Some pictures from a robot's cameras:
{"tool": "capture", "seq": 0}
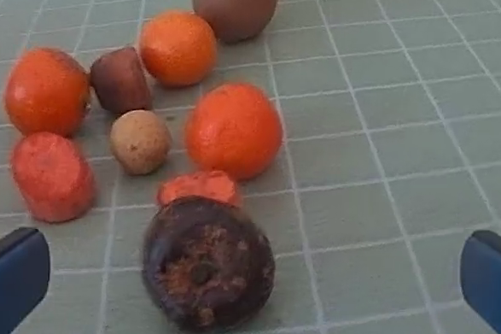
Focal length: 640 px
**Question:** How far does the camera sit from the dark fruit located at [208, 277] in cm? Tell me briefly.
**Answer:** Around 18.6 centimetres.

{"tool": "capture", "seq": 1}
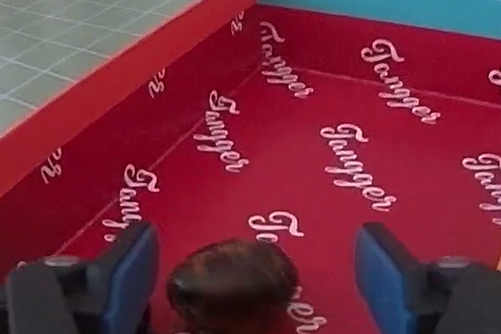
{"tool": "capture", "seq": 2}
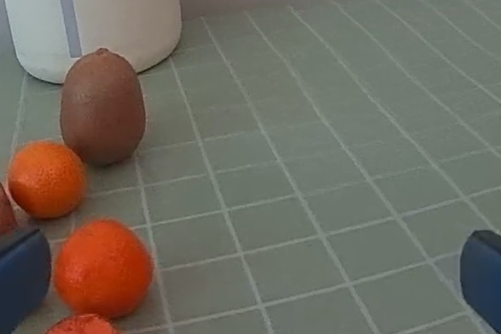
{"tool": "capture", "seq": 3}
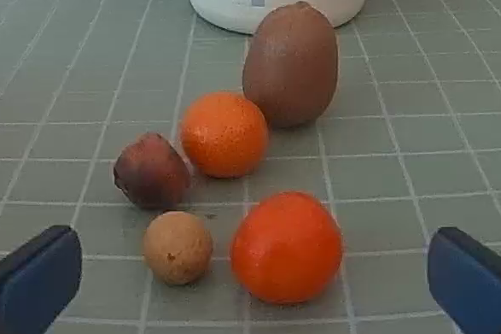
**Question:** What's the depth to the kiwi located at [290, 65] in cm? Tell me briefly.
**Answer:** Close to 29.4 centimetres.

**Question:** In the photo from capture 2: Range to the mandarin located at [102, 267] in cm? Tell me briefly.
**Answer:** Its depth is about 22.4 centimetres.

